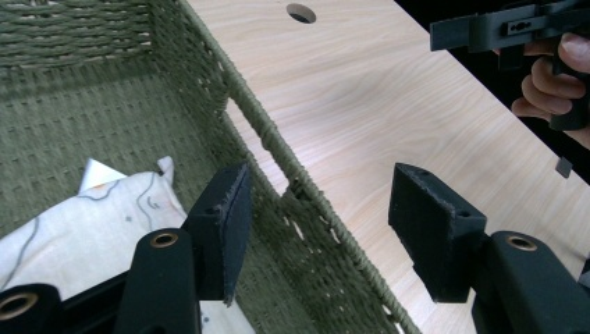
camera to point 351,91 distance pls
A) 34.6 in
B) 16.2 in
B
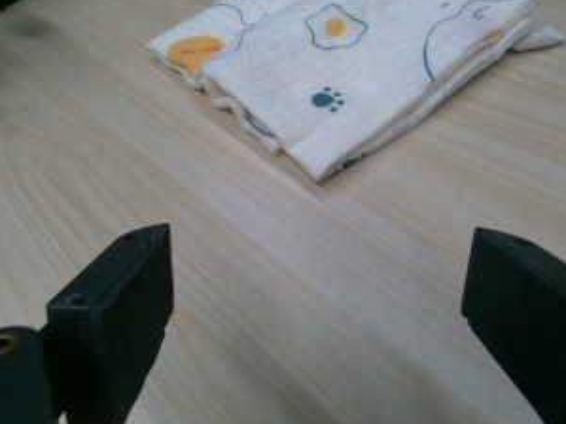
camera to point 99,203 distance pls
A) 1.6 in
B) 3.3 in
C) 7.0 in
C
